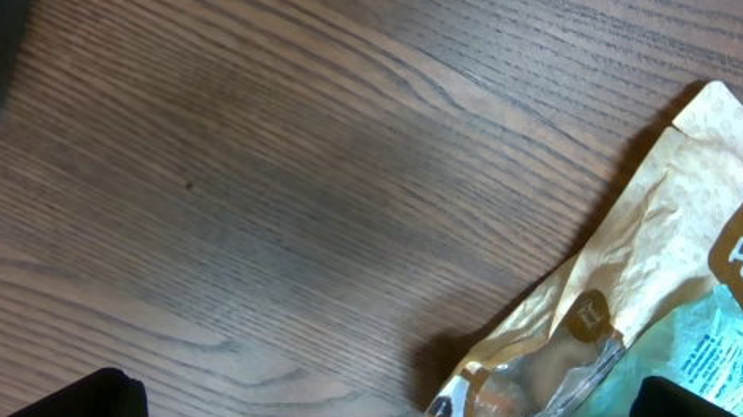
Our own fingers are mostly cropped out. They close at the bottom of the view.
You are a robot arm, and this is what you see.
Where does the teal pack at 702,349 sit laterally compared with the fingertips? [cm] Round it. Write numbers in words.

right thirteen centimetres

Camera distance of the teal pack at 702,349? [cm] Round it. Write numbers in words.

twenty centimetres

